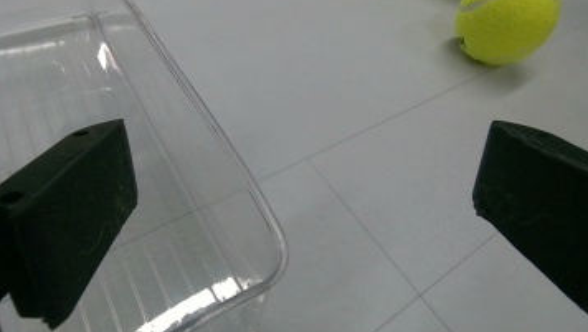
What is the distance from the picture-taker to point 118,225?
0.083 metres

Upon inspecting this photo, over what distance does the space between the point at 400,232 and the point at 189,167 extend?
0.383 feet

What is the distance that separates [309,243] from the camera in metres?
0.176

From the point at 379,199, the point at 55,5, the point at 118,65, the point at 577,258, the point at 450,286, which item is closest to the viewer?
the point at 577,258

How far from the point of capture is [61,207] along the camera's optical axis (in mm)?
64

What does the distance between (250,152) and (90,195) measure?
13.2 cm

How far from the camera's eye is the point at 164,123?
20.6 cm

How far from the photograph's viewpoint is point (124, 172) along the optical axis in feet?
0.286

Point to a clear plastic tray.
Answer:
(205, 124)

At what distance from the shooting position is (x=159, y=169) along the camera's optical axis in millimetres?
187

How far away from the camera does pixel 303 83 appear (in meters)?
0.245

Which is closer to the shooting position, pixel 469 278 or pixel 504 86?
pixel 469 278

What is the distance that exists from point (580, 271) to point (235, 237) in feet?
0.440

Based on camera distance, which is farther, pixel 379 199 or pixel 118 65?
pixel 118 65

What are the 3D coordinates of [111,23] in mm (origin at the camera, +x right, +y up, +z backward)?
(-133, 104, -255)

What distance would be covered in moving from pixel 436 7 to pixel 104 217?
0.349m

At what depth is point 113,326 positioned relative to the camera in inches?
5.55

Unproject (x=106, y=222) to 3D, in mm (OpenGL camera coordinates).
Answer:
(-42, -13, -79)
